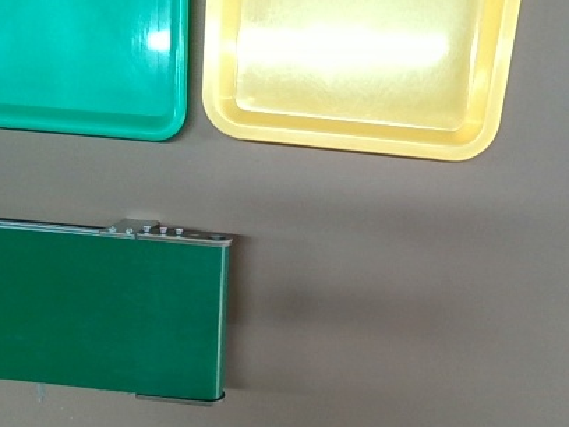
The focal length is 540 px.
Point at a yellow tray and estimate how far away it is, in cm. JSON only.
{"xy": [360, 31], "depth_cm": 48.8}
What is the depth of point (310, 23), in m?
0.488
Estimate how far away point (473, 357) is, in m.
0.560
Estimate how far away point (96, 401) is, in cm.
59.2
